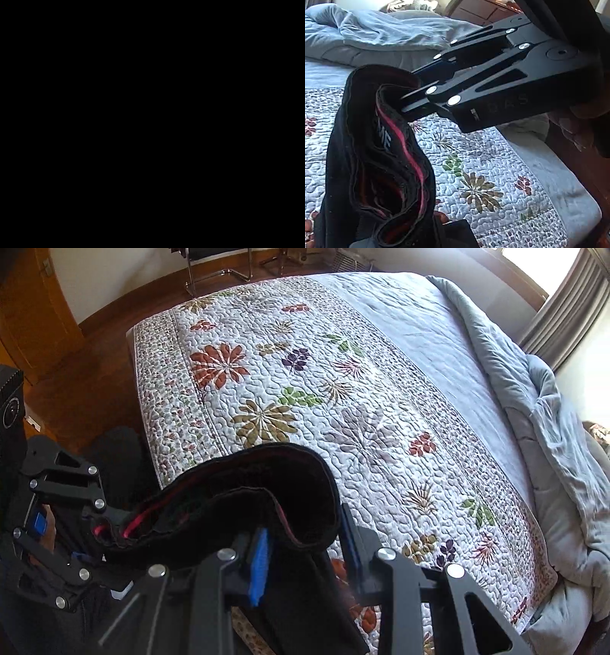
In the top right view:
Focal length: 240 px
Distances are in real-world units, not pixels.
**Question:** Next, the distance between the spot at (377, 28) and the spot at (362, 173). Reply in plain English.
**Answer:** About 1097 millimeters, straight-line.

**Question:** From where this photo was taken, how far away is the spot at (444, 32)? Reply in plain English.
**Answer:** Roughly 1114 millimeters.

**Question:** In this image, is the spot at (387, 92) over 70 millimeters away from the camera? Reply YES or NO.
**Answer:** YES.

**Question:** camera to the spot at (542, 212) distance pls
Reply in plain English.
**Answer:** That's 664 millimeters.

